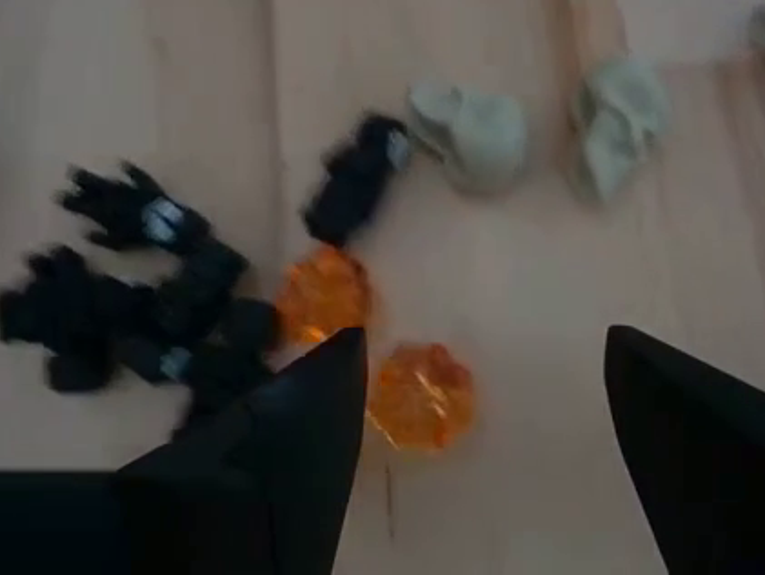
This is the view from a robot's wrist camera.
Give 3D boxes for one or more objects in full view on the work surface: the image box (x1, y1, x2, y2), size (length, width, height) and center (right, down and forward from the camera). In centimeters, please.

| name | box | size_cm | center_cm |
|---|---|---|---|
| beige rubber piece | [409, 82, 529, 195] | [3.0, 2.1, 1.7] | [1.9, -3.4, 13.9] |
| beige rubber piece | [567, 58, 671, 204] | [3.1, 2.0, 1.6] | [5.4, -3.6, 13.7] |

